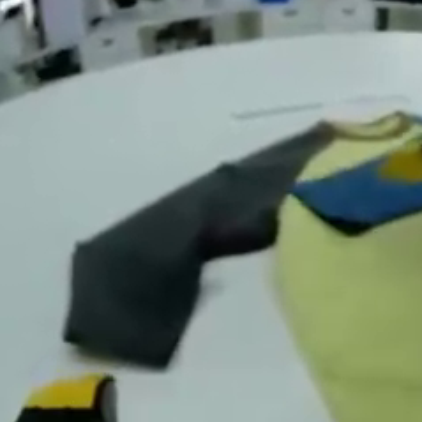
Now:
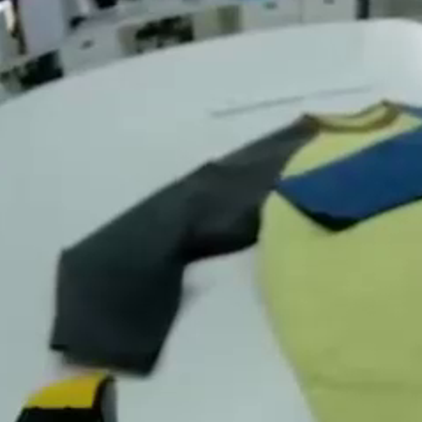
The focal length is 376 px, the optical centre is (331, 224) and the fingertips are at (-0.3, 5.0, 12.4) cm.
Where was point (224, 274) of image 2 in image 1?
[241, 273]
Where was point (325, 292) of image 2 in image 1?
[340, 293]
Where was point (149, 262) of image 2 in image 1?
[166, 259]
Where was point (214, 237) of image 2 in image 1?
[232, 237]
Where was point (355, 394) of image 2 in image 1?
[369, 392]
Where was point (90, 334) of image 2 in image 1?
[105, 328]
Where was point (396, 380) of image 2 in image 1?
[407, 380]
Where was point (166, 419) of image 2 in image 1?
[181, 412]
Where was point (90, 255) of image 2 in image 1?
[107, 250]
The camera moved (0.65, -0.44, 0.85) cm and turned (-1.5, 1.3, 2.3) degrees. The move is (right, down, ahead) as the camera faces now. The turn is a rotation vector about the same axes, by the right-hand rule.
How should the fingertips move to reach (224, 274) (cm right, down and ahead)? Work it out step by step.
In image 1: (241, 273)
Lens distortion: too large to triangulate
Depth by eye ≈ 27.3 cm
Right of the camera ≈ -8.1 cm
Down from the camera ≈ 3.7 cm
Offset = (right, down, depth) − fingertips = (-8.1, 3.7, 27.3) − (-0.3, 5.0, 12.4) = (-7.8, -1.3, 14.9) cm
Between the fingers? no
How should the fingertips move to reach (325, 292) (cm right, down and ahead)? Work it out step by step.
In image 1: (340, 293)
Lens distortion: small
Corrected for the turn = (340, 293) rotated by (1.5, -1.3, -2.3) degrees = (334, 283)
Shift in x = 334 − 325 = 9 px, too small to triangulate
Depth by eye ≈ 25.7 cm
Right of the camera = (x − centre x) × depth ÷ focal length = (325 − 331) × 25.7 ÷ 376 = -0.4 cm
Down from the camera = (y − centre y) × depth ÷ focal length = (292 − 224) × 25.7 ÷ 376 = 4.6 cm
Offset = (right, down, depth) − fingertips = (-0.4, 4.6, 25.7) − (-0.3, 5.0, 12.4) = (-0.1, -0.4, 13.3) cm
Between the fingers? no
